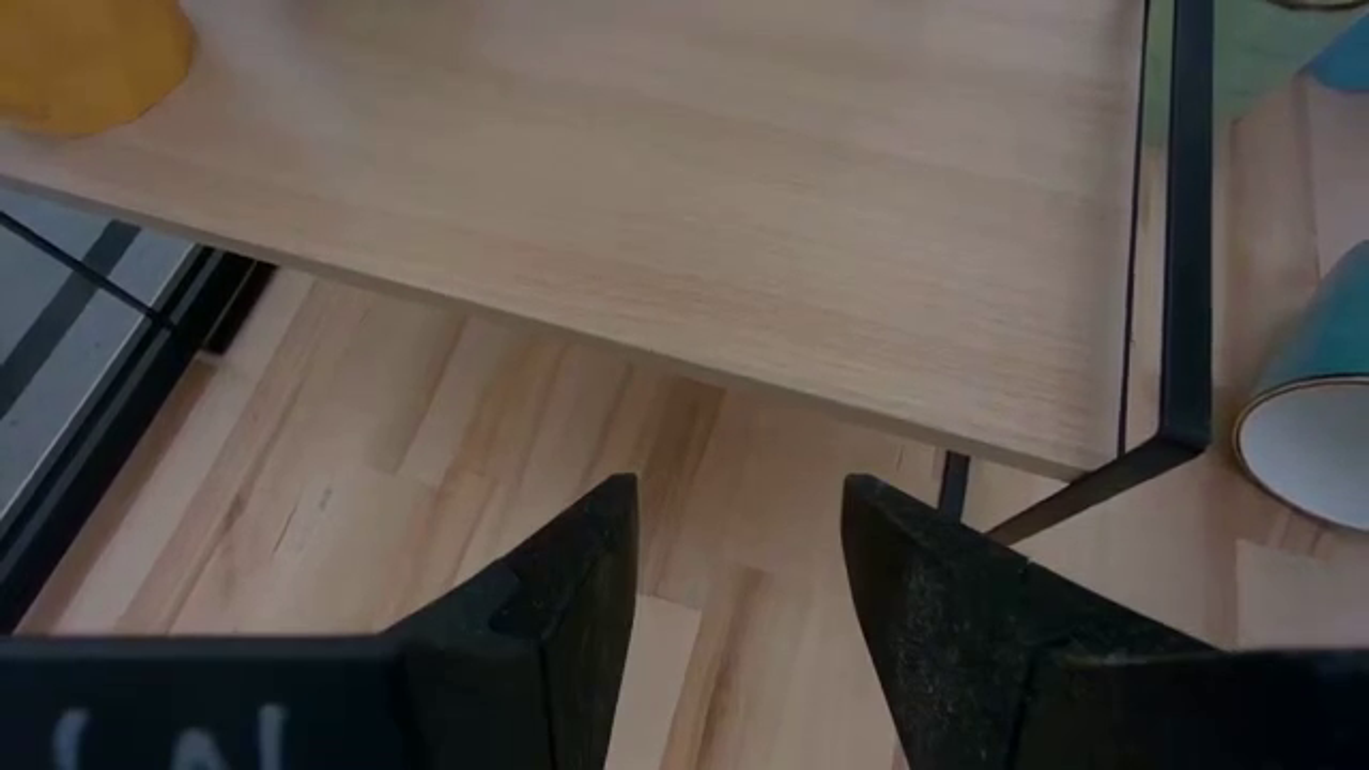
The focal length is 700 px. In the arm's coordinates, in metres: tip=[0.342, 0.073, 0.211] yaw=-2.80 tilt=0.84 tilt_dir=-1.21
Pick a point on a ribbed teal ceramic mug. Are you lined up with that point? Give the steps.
Ribbed teal ceramic mug: pixel (1305, 418)
Spot straight below the gripper: (722, 670)
Error right in the image ≈ 0.257 m
Error up in the image ≈ 0.097 m
Image right, in the arm's axes = (cos(yaw), sin(yaw)) = (cos(-2.80), sin(-2.80)) = (-0.942, -0.335)
Image up, in the arm's axes = (-sin(yaw), cos(yaw)) = (0.335, -0.942)
Move = error right × image right + error up × image up = 0.257 × (-0.942, -0.335) + 0.097 × (0.335, -0.942) = (-0.210, -0.177) m
Goal = tip + move = (0.342, 0.073) + (-0.210, -0.177) = (0.132, -0.104) m
Length of the move = √((-0.210)² + (-0.177)²) = 0.275 m
Lined up (within 0.02 m)? 0.275 ≥ 0.02, so no
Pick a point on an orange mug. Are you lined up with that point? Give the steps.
Orange mug: pixel (93, 52)
Spot straight below the gripper: (722, 670)
Error right in the image ≈ -0.200 m
Error up in the image ≈ 0.162 m
Image right, in the arm's axes = (cos(yaw), sin(yaw)) = (cos(-2.80), sin(-2.80)) = (-0.942, -0.335)
Image up, in the arm's axes = (-sin(yaw), cos(yaw)) = (0.335, -0.942)
Move = error right × image right + error up × image up = -0.200 × (-0.942, -0.335) + 0.162 × (0.335, -0.942) = (0.243, -0.086) m
Goal = tip + move = (0.342, 0.073) + (0.243, -0.086) = (0.585, -0.013) m
Length of the move = √(0.243² + (-0.086)²) = 0.258 m
Lined up (within 0.02 m)? 0.258 ≥ 0.02, so no
